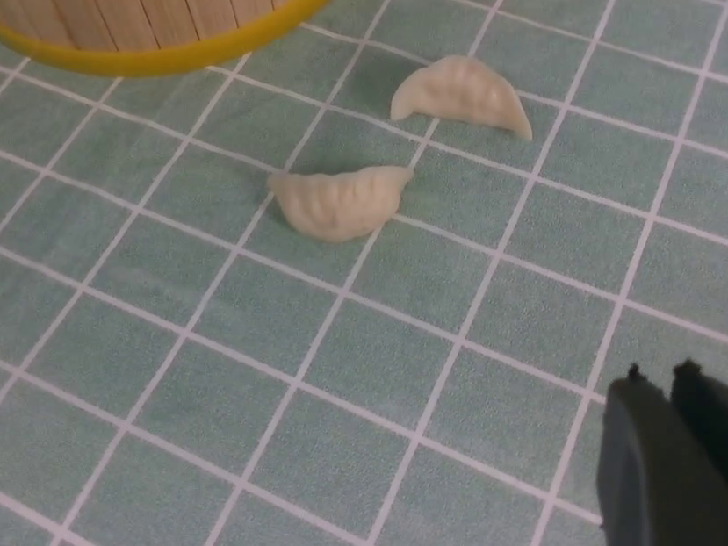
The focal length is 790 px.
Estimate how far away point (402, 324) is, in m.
0.30
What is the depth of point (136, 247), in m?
0.33
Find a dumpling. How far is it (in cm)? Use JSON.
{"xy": [457, 90], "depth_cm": 33.2}
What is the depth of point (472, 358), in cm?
29.3
